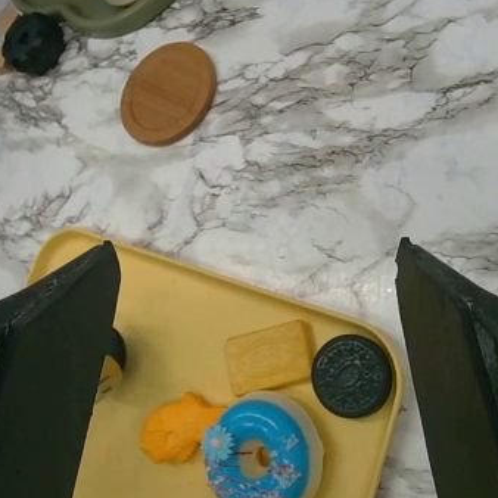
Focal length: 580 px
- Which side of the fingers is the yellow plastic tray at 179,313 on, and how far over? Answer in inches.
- left by 2.5 inches
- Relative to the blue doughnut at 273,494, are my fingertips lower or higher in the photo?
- higher
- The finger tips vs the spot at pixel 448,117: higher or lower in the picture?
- lower
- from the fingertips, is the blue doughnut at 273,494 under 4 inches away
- no
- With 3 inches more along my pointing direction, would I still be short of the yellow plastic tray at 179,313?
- yes
